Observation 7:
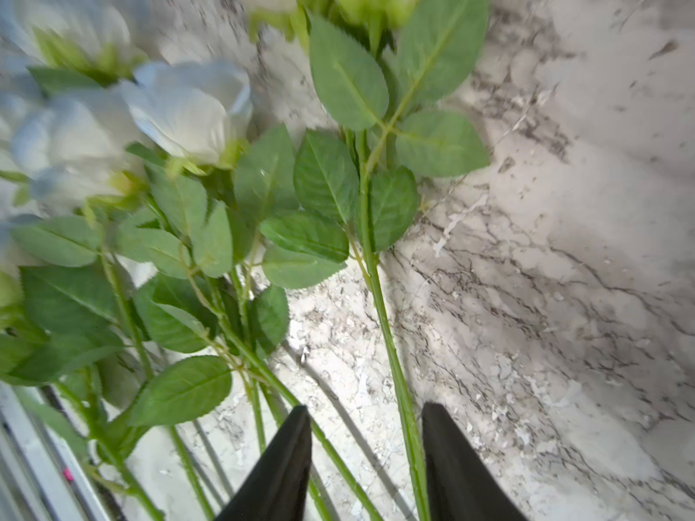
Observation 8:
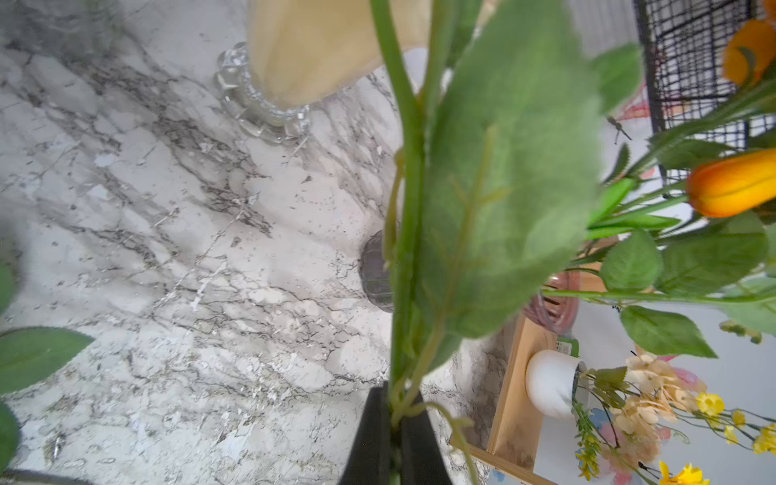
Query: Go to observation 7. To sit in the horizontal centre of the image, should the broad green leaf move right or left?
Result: right
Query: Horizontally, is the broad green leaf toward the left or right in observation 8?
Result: right
